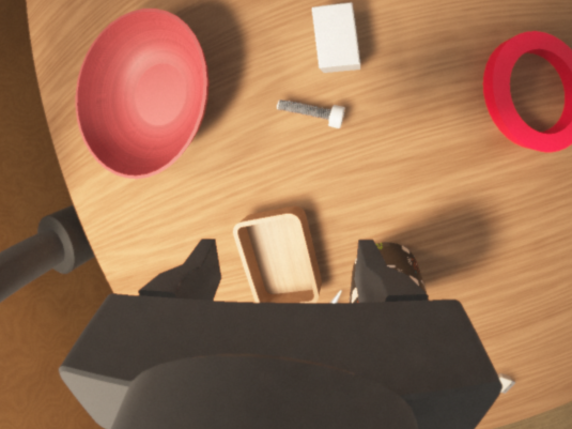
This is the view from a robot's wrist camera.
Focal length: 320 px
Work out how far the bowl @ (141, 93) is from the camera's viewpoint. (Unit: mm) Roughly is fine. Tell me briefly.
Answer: Depth: 307 mm.
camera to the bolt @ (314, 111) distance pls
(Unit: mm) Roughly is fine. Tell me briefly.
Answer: 267 mm from the camera.
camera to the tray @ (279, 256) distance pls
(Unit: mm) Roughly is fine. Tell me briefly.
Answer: The camera is 324 mm from the tray @ (279, 256).
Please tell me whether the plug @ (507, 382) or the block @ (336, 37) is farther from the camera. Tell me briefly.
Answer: My answer is the plug.
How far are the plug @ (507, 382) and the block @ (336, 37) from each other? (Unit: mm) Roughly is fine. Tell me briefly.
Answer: I'd say 425 mm.
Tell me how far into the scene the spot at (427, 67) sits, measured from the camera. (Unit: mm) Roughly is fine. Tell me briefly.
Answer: Somewhere near 244 mm.
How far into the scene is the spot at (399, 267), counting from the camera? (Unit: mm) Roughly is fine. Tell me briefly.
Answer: It's 241 mm away.
